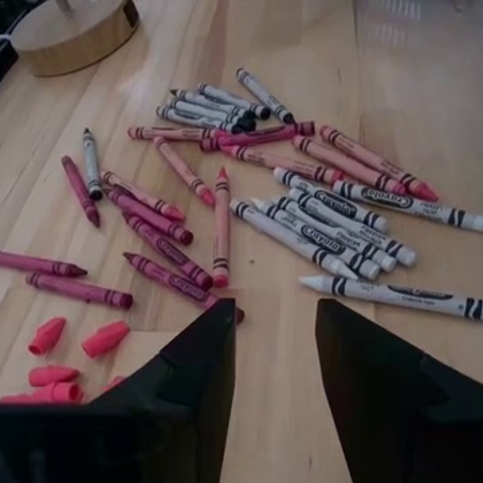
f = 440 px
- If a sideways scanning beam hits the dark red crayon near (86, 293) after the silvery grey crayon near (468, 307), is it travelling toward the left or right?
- Left
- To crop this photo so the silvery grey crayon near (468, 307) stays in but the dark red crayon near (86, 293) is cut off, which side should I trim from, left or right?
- Left
